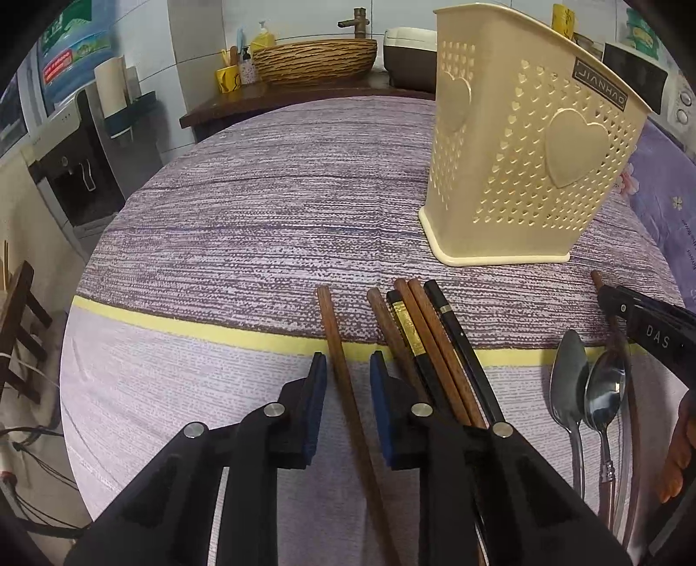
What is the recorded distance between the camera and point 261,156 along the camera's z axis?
27.1cm

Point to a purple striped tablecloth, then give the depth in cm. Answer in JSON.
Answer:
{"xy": [260, 209], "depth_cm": 20.6}

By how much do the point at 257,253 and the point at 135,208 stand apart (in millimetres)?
214

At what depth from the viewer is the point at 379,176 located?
23.2 cm

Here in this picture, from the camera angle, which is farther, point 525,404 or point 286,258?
point 286,258

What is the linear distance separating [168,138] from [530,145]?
98.3 centimetres

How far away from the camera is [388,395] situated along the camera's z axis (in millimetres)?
84

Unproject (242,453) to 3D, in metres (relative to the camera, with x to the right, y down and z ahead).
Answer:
(-0.026, 0.040, 0.054)

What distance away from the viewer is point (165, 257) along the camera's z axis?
0.589ft

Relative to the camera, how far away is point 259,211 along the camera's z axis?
205mm

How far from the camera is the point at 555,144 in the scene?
0.088m

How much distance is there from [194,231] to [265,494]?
0.212 metres

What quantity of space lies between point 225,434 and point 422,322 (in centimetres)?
10.7

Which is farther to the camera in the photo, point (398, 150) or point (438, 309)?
point (398, 150)

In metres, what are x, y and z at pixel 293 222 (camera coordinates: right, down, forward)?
(-0.041, -0.053, 0.194)

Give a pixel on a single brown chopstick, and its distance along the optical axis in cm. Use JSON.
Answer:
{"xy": [335, 330], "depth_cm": 13.9}

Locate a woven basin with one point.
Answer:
(313, 59)

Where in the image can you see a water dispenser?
(73, 173)

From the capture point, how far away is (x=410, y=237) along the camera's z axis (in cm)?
18.2

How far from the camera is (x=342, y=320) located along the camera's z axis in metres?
0.145

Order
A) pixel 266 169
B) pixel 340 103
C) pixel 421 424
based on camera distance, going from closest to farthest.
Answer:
pixel 421 424, pixel 266 169, pixel 340 103

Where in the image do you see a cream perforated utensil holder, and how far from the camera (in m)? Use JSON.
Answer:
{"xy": [522, 144], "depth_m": 0.093}
